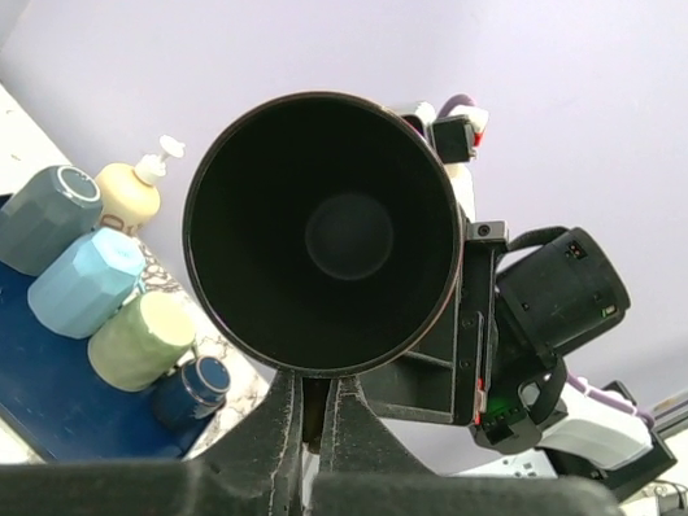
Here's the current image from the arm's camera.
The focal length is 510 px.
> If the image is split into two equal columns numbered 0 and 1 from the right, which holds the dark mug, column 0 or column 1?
Column 1
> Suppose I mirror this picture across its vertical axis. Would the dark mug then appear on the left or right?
Right
